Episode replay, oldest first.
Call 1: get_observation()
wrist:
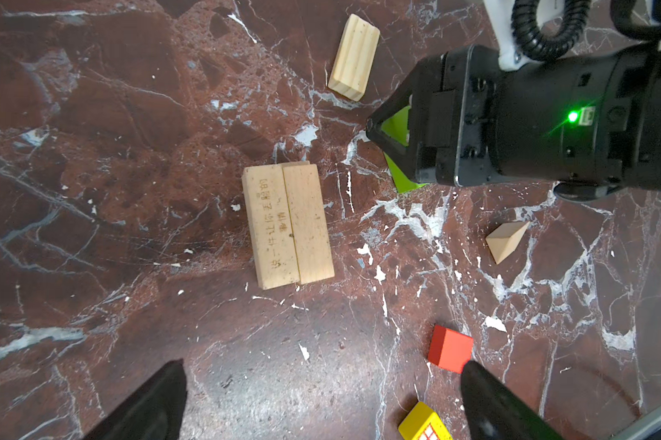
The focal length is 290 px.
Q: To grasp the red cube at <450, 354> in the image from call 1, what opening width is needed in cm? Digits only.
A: 3.6
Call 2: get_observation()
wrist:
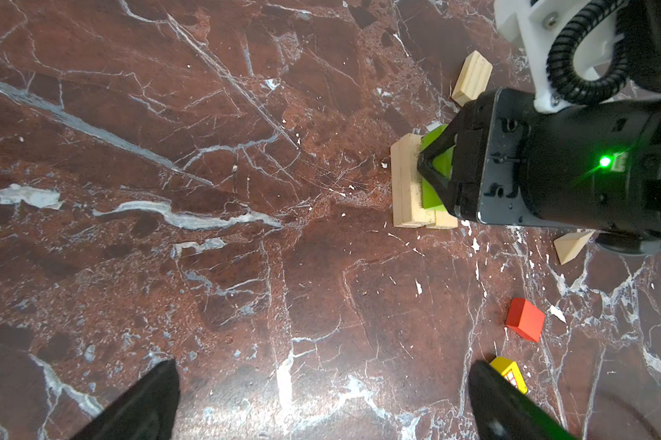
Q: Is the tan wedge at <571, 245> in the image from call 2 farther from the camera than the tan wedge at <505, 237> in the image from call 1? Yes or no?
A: yes
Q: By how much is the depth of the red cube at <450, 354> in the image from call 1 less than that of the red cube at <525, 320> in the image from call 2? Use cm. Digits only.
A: 5.0
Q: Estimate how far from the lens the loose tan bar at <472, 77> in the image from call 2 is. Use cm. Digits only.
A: 31.7
